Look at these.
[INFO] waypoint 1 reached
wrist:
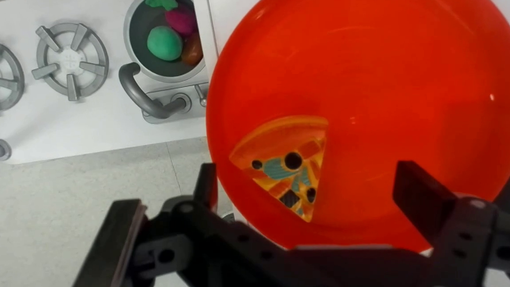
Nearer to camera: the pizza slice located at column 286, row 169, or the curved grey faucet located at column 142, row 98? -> The pizza slice
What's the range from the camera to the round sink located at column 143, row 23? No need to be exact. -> 588 mm
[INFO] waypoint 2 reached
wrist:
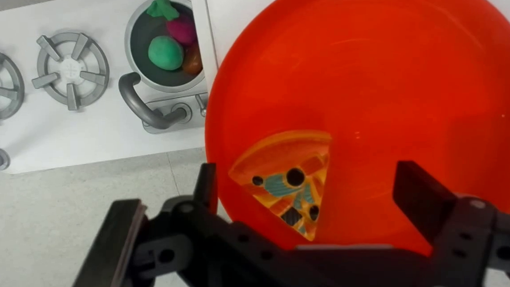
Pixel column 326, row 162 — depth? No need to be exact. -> 198 mm
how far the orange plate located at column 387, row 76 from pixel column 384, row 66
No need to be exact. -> 6 mm
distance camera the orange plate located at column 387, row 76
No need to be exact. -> 195 mm
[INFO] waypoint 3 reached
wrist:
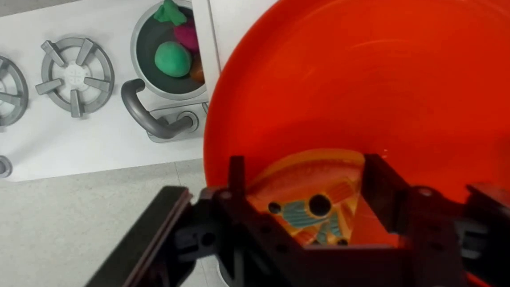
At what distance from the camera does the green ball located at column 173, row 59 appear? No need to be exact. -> 570 mm
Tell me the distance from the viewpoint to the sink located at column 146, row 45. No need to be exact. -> 567 mm
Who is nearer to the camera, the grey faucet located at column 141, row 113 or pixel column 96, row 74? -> The grey faucet located at column 141, row 113
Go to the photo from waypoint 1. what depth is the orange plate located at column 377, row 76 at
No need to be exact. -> 203 mm
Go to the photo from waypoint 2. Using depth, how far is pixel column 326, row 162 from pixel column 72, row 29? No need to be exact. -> 568 mm
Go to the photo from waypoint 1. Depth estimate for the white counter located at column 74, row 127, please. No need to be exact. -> 623 mm
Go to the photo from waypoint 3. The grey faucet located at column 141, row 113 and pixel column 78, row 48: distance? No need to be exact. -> 252 mm
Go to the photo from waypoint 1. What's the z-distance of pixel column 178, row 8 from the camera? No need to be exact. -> 563 mm
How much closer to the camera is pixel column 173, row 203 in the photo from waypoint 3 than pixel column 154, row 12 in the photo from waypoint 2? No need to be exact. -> 453 mm
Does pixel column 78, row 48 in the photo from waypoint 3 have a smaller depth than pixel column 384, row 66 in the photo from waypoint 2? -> No
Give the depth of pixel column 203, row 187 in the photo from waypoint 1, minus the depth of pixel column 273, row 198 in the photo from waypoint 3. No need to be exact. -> -41 mm
